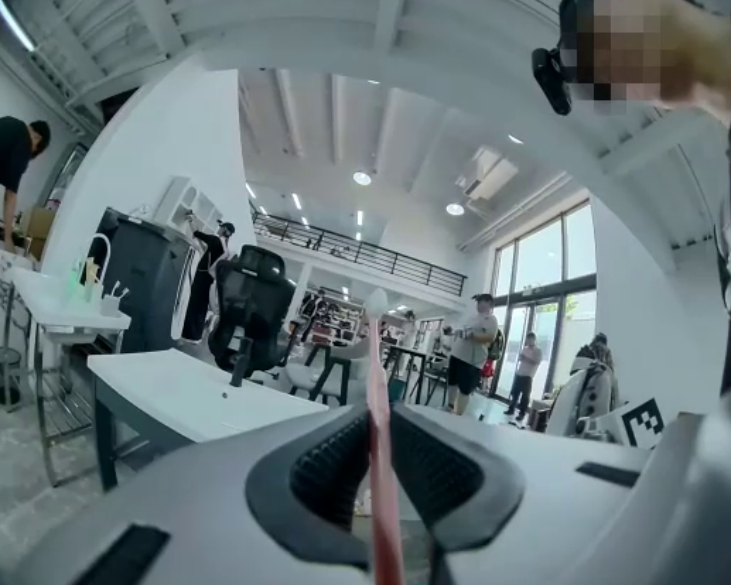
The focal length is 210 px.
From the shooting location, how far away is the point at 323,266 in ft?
21.190

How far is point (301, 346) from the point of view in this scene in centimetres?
486.0

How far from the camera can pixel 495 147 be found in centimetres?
396.0

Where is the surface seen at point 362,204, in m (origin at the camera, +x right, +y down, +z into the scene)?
(-0.113, -2.973, 6.884)

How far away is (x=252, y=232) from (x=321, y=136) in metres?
3.882

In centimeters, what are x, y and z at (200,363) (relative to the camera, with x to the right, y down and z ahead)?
(-67.3, 28.1, 72.0)

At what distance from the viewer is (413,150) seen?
5.273 meters

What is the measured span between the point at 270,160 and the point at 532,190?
763.3 cm

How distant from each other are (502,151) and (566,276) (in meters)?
3.184

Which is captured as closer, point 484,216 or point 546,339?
point 546,339

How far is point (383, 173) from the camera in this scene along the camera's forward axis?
6.405 meters

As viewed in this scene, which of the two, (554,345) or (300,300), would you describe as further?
(300,300)

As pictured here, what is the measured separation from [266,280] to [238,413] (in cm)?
79.1

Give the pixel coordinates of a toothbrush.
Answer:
(381, 476)

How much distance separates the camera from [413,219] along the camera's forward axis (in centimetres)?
683.8

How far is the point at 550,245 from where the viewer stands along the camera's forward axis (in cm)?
385.0

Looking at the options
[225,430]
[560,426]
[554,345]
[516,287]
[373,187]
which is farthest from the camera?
[373,187]

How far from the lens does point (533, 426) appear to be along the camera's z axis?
6.929 feet
